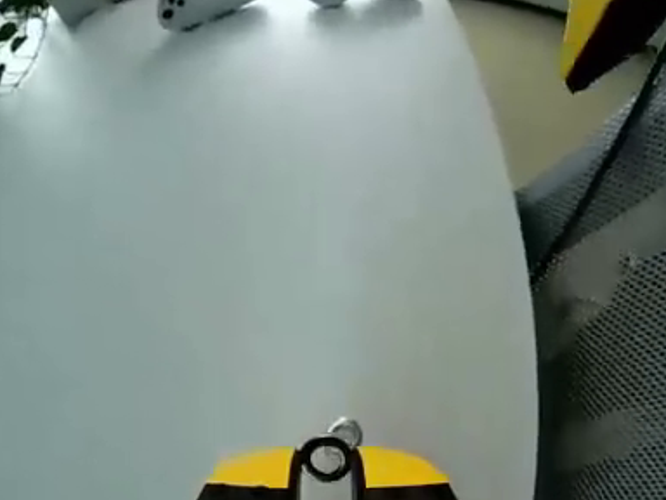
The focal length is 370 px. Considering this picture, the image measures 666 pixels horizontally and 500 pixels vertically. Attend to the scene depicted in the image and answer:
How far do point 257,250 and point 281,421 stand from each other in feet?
0.33

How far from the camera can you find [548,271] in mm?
198

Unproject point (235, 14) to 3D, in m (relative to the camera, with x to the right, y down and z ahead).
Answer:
(-0.112, -0.284, 0.363)

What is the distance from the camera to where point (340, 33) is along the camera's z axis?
315 millimetres

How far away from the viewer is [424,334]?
18.6cm

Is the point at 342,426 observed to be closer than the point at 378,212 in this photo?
Yes

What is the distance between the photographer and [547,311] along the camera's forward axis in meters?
0.19

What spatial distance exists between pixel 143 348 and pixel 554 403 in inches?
9.69

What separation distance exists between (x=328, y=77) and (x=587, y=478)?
335mm

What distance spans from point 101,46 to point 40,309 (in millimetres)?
409

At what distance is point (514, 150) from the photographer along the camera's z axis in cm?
118.1

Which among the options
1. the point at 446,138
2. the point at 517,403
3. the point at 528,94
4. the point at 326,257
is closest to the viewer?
the point at 517,403

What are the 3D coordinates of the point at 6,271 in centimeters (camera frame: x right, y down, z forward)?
(-30.3, 1.1, 24.0)

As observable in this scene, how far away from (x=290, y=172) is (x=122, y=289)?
138 mm

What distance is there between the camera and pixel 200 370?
189 millimetres

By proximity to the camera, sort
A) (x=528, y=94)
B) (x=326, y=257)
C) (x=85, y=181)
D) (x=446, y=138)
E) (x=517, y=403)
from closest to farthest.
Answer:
1. (x=517, y=403)
2. (x=326, y=257)
3. (x=446, y=138)
4. (x=85, y=181)
5. (x=528, y=94)

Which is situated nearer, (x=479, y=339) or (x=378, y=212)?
(x=479, y=339)

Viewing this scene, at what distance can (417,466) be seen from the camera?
0.279 ft

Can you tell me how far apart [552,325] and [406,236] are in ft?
0.34

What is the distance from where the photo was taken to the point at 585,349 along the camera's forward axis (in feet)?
0.54

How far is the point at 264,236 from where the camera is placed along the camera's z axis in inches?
8.71

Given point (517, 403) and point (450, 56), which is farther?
point (450, 56)

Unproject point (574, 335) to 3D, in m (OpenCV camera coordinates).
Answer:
(0.140, 0.045, 0.174)
